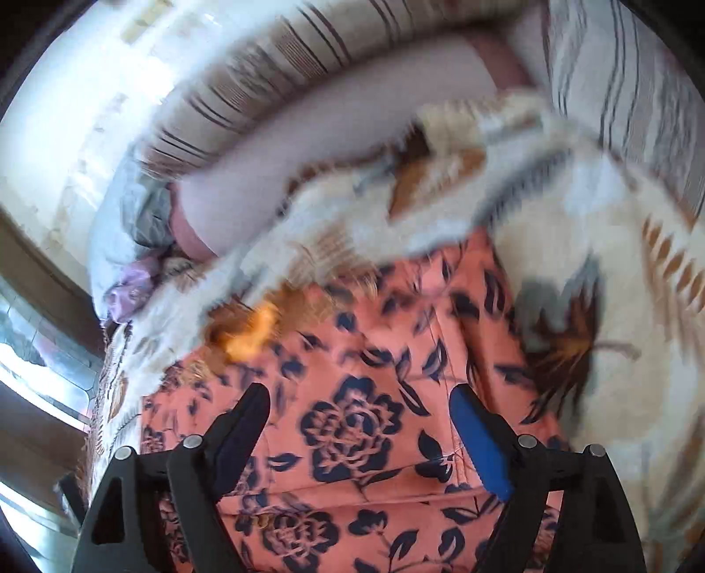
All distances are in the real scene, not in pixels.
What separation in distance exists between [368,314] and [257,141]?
0.37 meters

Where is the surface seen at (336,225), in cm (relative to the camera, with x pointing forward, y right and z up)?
(33.2, -2.7, 10.8)

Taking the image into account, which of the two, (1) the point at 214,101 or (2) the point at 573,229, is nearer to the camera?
(2) the point at 573,229

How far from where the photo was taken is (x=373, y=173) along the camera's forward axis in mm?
343

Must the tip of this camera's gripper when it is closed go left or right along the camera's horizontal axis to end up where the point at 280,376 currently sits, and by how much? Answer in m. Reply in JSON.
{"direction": "left", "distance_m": 0.066}

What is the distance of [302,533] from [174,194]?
614 mm

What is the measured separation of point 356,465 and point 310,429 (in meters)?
0.05

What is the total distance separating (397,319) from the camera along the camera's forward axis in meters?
0.19

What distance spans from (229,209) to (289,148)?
161 millimetres

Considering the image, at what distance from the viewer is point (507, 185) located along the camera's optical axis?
24.0 centimetres

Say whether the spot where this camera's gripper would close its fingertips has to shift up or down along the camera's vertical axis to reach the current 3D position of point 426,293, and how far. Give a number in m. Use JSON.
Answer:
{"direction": "up", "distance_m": 0.049}

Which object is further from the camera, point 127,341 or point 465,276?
point 127,341

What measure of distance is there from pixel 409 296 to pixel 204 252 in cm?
47.7

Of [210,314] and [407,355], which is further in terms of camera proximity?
[210,314]

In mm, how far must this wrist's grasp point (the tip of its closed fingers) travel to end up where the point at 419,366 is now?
55

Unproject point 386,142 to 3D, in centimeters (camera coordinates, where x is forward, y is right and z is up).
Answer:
(33.8, 4.1, 24.5)

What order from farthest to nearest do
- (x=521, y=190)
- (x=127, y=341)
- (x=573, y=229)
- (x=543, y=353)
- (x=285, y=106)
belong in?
1. (x=127, y=341)
2. (x=285, y=106)
3. (x=521, y=190)
4. (x=573, y=229)
5. (x=543, y=353)

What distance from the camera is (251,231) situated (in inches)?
18.19

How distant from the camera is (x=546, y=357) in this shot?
145mm

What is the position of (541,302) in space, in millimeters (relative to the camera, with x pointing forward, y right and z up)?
(164, 133, 6)

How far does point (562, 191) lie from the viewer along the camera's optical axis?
0.645 ft

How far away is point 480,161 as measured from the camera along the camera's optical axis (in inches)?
11.17

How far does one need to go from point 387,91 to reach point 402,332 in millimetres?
374

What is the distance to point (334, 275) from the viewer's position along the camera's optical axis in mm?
280

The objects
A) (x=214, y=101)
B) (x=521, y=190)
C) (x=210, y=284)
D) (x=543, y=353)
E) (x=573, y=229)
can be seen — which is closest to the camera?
(x=543, y=353)

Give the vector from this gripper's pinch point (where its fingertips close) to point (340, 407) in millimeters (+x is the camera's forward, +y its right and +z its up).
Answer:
(50, -13, -31)

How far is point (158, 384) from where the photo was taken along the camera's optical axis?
13.21 inches
